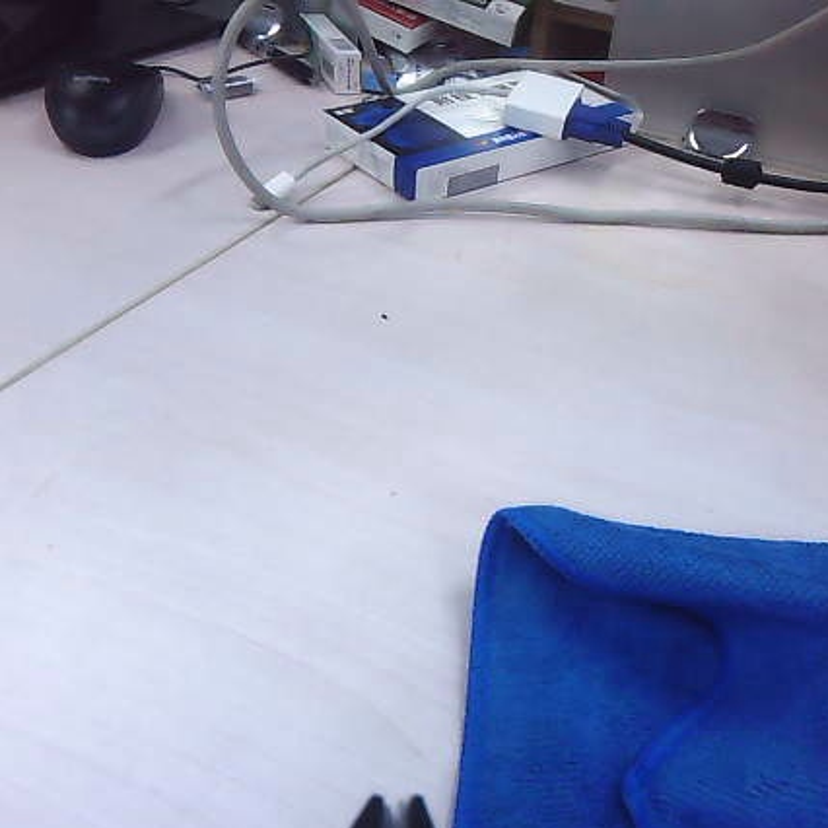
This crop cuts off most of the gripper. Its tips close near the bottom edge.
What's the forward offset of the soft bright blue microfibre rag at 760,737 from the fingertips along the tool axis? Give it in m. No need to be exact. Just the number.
0.10

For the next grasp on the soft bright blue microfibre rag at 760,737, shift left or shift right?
right

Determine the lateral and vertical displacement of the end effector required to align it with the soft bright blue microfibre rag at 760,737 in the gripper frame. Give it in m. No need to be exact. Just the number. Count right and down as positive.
0.08, 0.10

